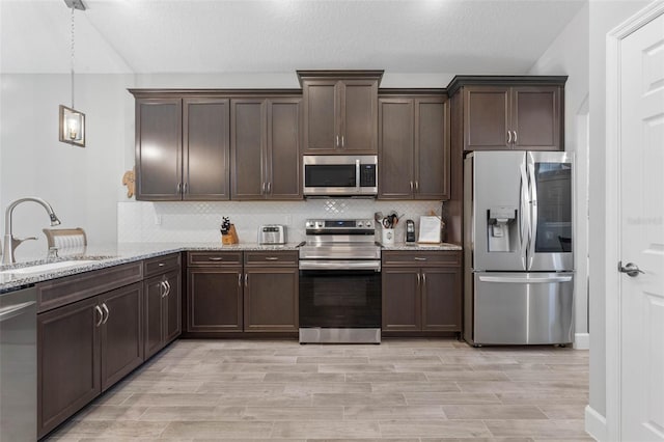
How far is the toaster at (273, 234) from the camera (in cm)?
413.7
